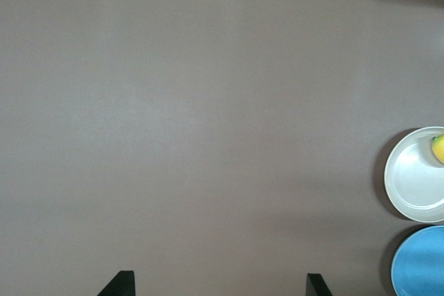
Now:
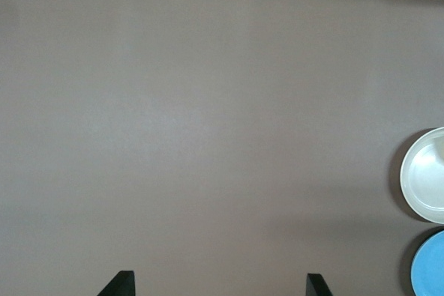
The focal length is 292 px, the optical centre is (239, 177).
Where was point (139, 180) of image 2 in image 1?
[121, 172]
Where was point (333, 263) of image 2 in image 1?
[316, 259]
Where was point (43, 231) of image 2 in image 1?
[17, 224]
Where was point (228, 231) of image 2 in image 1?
[212, 226]
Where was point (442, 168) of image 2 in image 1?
[425, 168]
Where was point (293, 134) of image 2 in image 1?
[280, 129]
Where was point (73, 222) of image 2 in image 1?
[51, 215]
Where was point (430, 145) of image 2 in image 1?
[414, 145]
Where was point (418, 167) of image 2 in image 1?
[401, 166]
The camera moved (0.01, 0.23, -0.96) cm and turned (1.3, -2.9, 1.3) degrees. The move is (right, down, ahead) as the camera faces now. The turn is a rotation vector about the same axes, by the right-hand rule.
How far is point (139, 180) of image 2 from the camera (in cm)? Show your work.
Match in image 1: (121, 172)
Lens distortion: small
Corrected for the turn = (121, 172) rotated by (-1.3, 2.9, -1.3) degrees = (138, 181)
Parallax in x = 138 − 139 = -1 px, too small to triangulate
Depth ≈ 62.0 cm
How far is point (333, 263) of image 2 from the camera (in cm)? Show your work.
Match in image 1: (316, 259)
Lens distortion: small
Corrected for the turn = (316, 259) rotated by (-1.3, 2.9, -1.3) degrees = (335, 266)
Parallax in y = 266 − 263 = 3 px, too small to triangulate
Depth ≈ 62.3 cm
